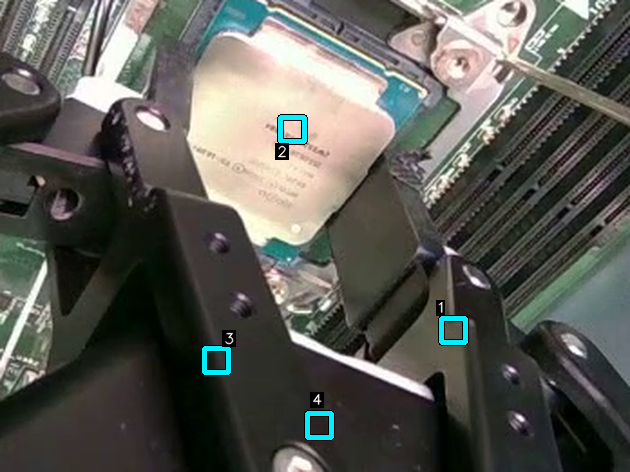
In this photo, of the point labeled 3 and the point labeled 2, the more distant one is the point labeled 2.
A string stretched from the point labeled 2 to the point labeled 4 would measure 8.3 cm.
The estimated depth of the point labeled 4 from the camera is 7.0 cm.
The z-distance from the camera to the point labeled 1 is 10.7 cm.
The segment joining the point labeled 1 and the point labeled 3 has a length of 4.8 cm.
